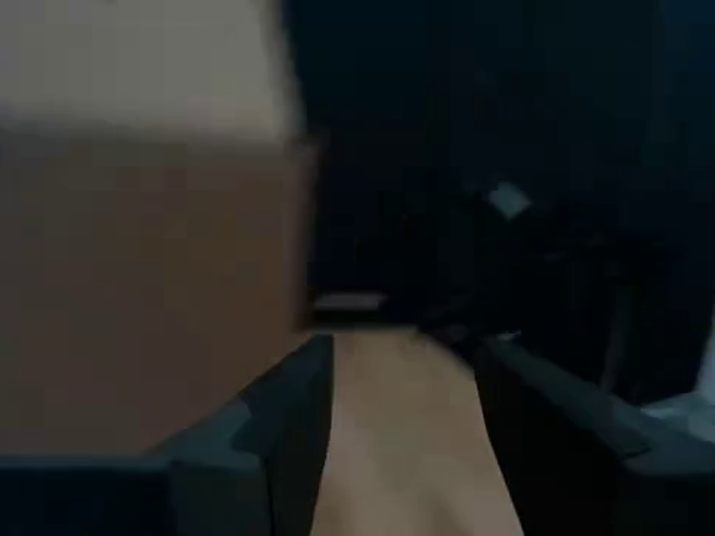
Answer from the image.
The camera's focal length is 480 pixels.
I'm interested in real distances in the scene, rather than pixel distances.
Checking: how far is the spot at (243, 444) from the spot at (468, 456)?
approx. 0.450 meters
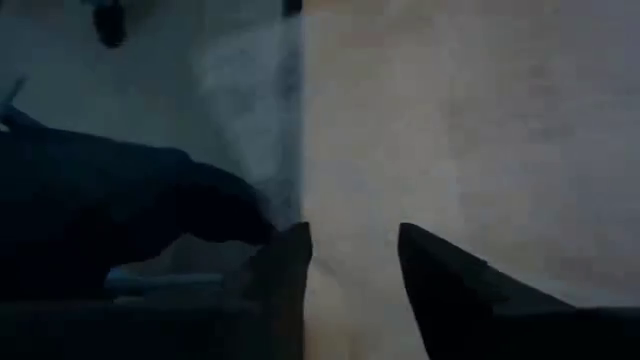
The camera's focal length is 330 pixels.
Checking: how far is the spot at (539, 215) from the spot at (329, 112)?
approx. 0.183 meters
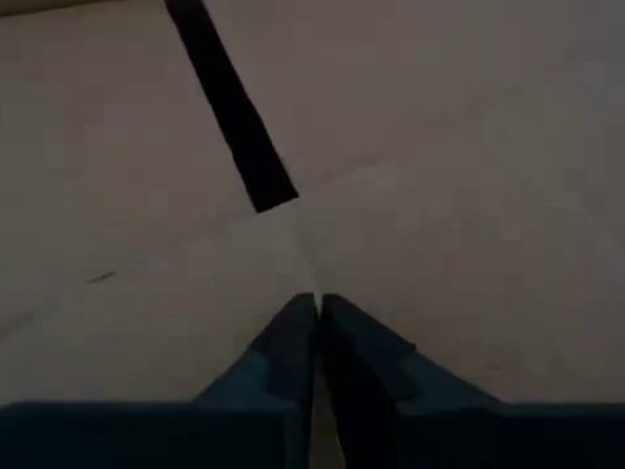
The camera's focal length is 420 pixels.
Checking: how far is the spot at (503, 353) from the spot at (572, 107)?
approx. 0.084 meters
